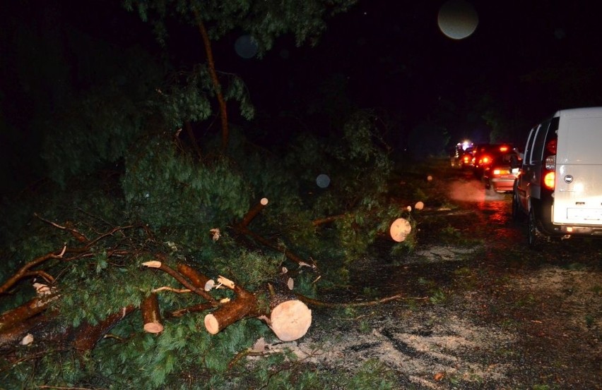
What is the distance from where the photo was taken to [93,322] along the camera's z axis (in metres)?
4.11

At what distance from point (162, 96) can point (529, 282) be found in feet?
19.6

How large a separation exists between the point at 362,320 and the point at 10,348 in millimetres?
3429

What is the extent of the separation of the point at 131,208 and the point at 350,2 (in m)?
5.05

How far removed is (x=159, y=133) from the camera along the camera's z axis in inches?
252

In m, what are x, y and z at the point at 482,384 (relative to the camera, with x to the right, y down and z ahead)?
(1.47, 1.54, 3.53)

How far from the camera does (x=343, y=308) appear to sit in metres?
5.31

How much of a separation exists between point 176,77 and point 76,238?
3.15 m

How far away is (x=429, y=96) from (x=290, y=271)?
1159 inches

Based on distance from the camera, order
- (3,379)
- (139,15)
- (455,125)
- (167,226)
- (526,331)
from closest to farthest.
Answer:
(3,379) → (526,331) → (167,226) → (139,15) → (455,125)

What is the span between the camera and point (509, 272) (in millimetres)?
6246

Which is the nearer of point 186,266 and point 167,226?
point 186,266

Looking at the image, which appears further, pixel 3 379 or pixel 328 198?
pixel 328 198

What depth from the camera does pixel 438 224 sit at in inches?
389

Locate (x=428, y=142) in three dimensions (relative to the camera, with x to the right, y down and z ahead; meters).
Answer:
(16.29, -6.68, 55.66)

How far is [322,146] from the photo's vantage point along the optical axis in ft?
29.7

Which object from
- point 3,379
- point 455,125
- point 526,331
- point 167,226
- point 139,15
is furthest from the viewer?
point 455,125

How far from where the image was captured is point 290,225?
7516mm

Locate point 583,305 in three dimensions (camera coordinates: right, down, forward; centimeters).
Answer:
(321, 126, 494)

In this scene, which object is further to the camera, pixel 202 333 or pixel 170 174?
pixel 170 174

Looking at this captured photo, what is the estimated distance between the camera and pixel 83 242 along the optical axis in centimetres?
516

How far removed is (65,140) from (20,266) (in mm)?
1858

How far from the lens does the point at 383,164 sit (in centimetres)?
852
